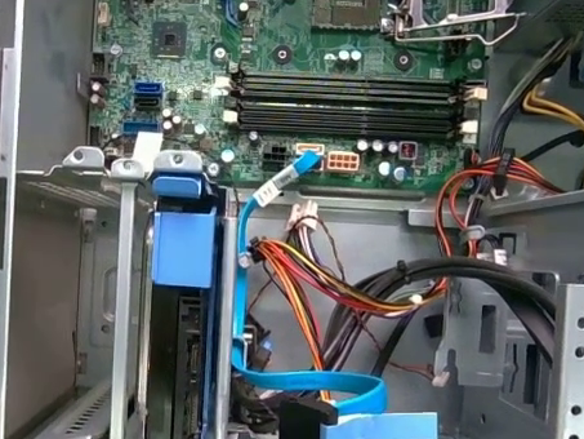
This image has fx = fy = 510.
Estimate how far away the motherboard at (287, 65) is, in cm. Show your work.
Real span ≈ 24.3 cm
Edges: (95, 55), (483, 76)
Apparent span = √((483 - 95)² + (76 - 55)²) = 389 px
Depth = focal length × real span / apparent span = 510 × 24.3 / 389 = 31.9 cm
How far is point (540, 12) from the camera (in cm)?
27.4
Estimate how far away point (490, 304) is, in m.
0.276
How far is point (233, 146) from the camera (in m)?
0.322
